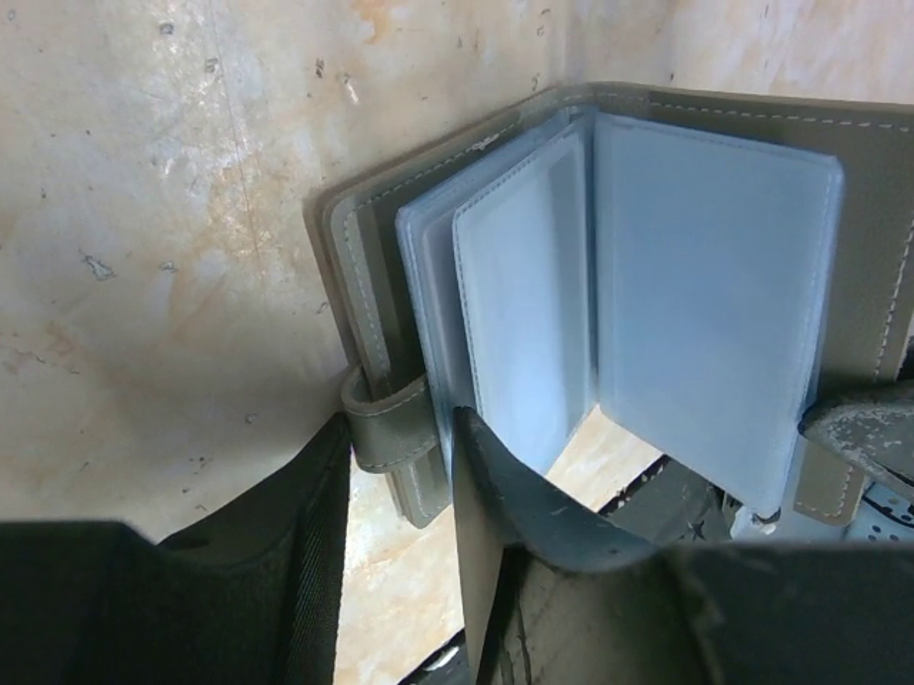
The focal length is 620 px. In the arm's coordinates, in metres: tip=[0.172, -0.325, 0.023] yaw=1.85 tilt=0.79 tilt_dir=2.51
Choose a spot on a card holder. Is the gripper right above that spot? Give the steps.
Card holder: at (891, 143)
Spot straight below the gripper: (404, 422)
Offset right in the picture ≈ 0.055 m
Offset up in the picture ≈ 0.068 m
Picture right, in the arm's axes = (cos(yaw), sin(yaw)) = (cos(1.85), sin(1.85)) = (-0.276, 0.961)
Picture up, in the arm's axes = (-sin(yaw), cos(yaw)) = (-0.961, -0.276)
Move = offset right × picture right + offset up × picture up = 0.055 × (-0.276, 0.961) + 0.068 × (-0.961, -0.276) = (-0.081, 0.034) m
Goal = tip + move = (0.172, -0.325) + (-0.081, 0.034) = (0.091, -0.291) m
Length of the move = √((-0.081)² + 0.034²) = 0.088 m
Lined up (within 0.02 m)? 0.088 ≥ 0.02, so no
